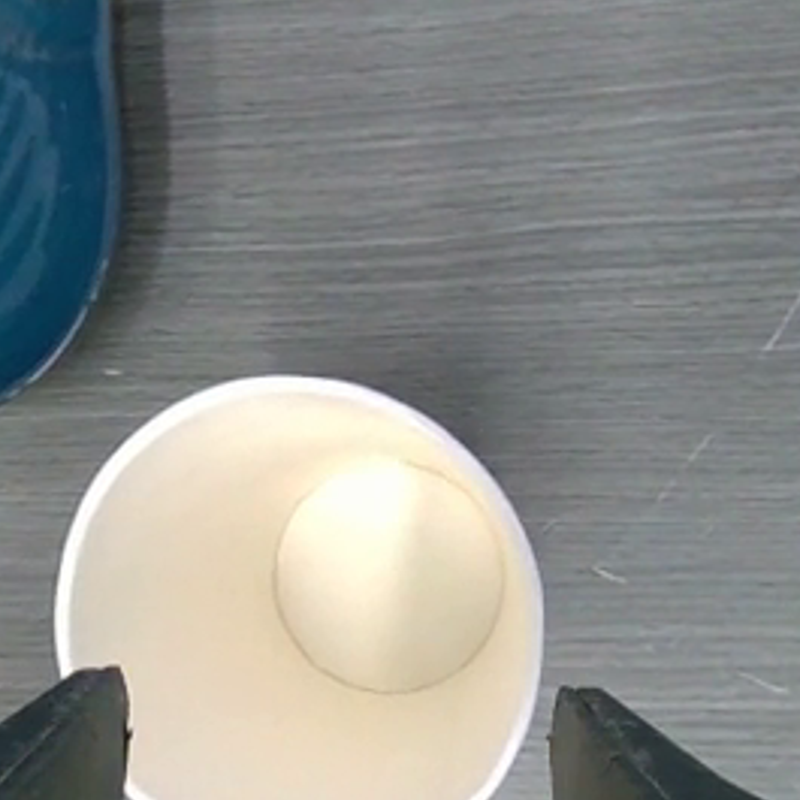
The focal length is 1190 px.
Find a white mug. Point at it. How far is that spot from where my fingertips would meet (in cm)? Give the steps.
Where the fingertips would meet: pixel (332, 712), depth ≈ 14.9 cm
White mug: pixel (300, 569), depth ≈ 31.2 cm
Ahead = object depth − fingertip depth = 31.2 − 14.9 = 16.3 cm
Right of the fingertips ≈ -1.2 cm
Down from the fingertips ≈ -1.8 cm
Total distance = √(ahead² + right² + down²) = √(16.3² + (-1.2)² + (-1.8)²) = 16.4 cm
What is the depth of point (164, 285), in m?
0.318
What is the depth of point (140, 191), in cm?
31.7
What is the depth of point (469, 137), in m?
0.300
